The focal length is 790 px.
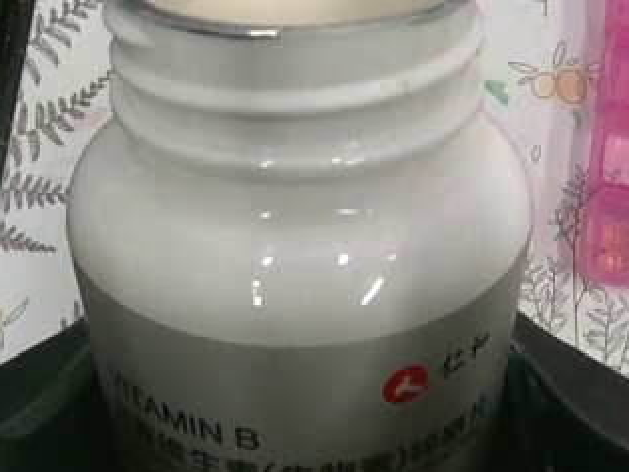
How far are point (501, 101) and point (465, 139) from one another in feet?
0.694

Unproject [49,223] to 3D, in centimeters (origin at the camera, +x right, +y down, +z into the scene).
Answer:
(-9.1, -0.4, 27.0)

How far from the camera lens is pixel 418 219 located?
71 millimetres

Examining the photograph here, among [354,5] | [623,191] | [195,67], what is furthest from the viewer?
[623,191]

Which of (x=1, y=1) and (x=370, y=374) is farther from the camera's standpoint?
(x=1, y=1)

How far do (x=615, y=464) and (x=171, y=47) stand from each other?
0.050m

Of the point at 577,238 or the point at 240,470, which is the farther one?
the point at 577,238

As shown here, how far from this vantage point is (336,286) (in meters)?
0.068

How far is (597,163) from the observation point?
25.7 centimetres

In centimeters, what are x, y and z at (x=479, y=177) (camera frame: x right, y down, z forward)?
(1.6, -0.6, 7.6)

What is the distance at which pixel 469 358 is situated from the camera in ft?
0.258

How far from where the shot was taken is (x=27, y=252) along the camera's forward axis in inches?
10.57

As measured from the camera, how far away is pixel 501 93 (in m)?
0.277

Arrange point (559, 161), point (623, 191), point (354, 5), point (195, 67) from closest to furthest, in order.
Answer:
1. point (195, 67)
2. point (354, 5)
3. point (623, 191)
4. point (559, 161)

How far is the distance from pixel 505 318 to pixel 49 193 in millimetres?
220

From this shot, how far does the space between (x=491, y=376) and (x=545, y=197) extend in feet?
0.643

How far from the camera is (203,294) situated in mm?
70

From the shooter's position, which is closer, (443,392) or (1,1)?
(443,392)

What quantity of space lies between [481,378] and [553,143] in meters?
0.207

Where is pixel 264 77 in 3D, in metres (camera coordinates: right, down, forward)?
(-0.004, -0.013, 0.062)

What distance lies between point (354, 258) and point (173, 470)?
0.033 metres

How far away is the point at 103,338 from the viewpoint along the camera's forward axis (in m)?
0.083

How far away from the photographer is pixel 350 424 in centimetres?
7.5
